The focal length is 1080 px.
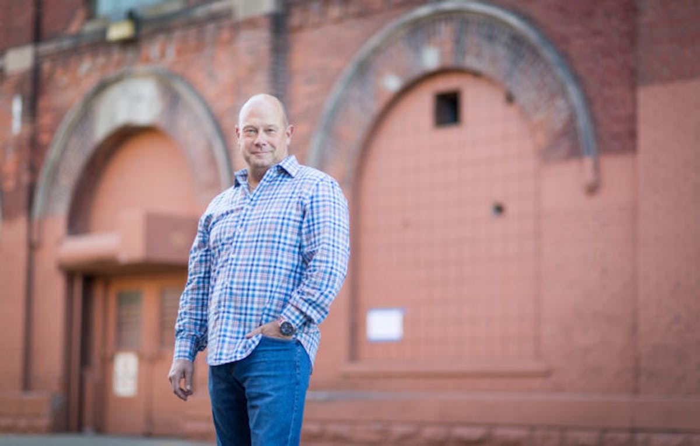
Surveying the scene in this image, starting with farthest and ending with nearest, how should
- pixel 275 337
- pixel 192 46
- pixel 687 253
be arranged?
pixel 192 46 → pixel 687 253 → pixel 275 337

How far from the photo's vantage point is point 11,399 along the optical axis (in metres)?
15.3

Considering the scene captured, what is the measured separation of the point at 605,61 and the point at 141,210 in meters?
5.90

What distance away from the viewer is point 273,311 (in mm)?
4246

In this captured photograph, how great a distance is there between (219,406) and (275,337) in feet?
1.36

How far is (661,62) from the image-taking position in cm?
1012

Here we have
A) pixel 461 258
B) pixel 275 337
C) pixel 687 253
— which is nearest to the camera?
pixel 275 337

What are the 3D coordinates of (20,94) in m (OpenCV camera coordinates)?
(-4.88, -1.90, 16.05)

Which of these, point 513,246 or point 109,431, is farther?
point 109,431

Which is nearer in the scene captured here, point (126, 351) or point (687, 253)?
point (687, 253)

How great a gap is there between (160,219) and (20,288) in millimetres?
3283

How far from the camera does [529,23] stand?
11.2 meters

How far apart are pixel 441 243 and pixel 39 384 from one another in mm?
6674

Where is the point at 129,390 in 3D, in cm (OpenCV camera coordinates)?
(-304, 231, 1499)

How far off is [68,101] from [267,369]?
12.2 metres

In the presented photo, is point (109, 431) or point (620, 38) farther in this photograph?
point (109, 431)

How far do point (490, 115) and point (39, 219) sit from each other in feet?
23.7

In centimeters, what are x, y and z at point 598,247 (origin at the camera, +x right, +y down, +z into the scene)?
(239, 23, 1046)

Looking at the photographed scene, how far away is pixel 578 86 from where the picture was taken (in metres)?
10.8

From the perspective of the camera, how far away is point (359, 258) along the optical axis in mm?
12453

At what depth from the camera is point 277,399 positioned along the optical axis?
4113 mm

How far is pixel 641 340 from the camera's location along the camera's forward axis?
10.0 meters

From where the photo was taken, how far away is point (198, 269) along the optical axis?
15.3ft
